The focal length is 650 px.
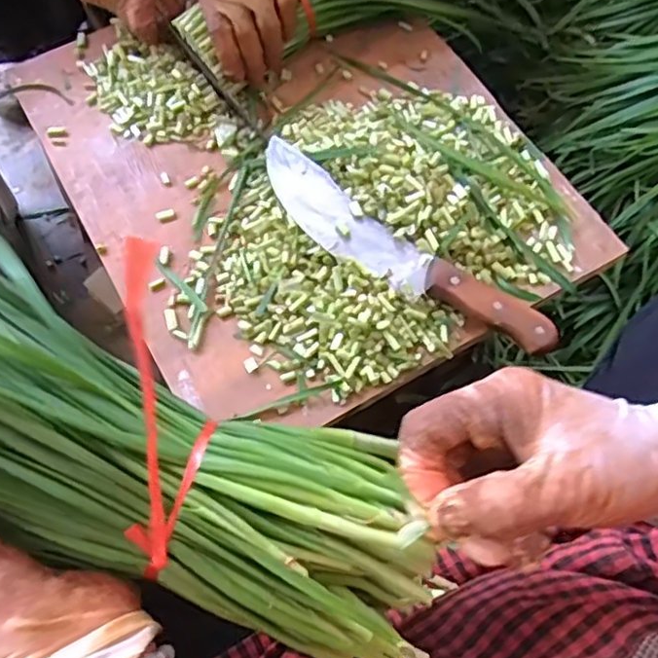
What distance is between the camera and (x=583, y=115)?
2.500 feet

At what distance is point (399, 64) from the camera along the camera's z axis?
685 millimetres

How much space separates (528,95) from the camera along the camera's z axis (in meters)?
0.795

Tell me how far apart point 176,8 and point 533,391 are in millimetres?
577

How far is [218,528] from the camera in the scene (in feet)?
0.911

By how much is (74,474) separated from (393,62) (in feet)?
1.865

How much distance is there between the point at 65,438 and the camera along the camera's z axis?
0.868ft

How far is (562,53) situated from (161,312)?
0.560m

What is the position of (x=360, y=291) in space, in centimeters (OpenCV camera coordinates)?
(2.7, -3.2, 56.4)

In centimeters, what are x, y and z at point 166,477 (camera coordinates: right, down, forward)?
(-6.9, 6.4, 27.8)

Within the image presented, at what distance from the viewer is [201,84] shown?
2.131 ft

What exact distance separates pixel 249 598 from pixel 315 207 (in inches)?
15.19

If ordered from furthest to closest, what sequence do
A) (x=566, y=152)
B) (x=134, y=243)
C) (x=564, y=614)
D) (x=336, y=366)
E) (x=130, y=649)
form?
1. (x=566, y=152)
2. (x=134, y=243)
3. (x=336, y=366)
4. (x=564, y=614)
5. (x=130, y=649)

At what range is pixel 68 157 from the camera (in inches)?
25.46

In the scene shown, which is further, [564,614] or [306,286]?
[306,286]

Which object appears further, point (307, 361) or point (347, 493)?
point (307, 361)

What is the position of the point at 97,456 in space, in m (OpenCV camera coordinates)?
(-0.095, 0.052, 0.268)

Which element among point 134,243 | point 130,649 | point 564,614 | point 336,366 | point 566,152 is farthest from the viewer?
point 566,152

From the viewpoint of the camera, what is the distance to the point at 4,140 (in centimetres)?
100.2

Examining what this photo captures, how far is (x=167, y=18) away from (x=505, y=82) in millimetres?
406

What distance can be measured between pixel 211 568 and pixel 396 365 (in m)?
0.301

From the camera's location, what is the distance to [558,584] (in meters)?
0.356

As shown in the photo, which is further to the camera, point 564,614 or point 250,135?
point 250,135
